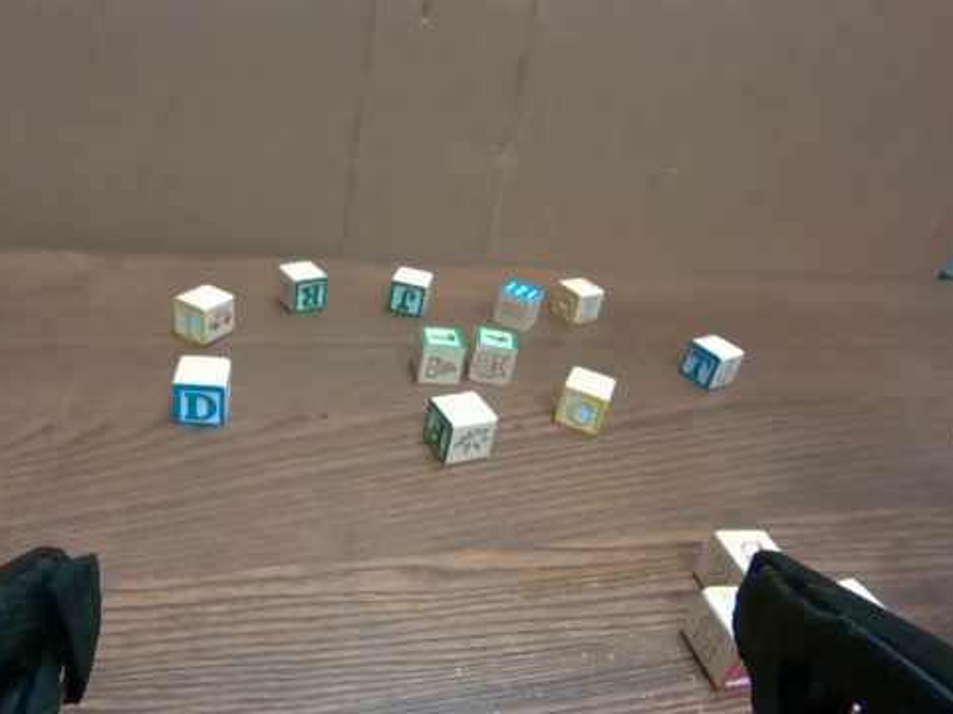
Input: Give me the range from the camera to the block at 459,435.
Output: 14.7 in
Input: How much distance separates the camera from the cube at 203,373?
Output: 14.8 in
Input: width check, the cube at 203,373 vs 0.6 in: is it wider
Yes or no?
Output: yes
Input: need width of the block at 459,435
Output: 1.7 in
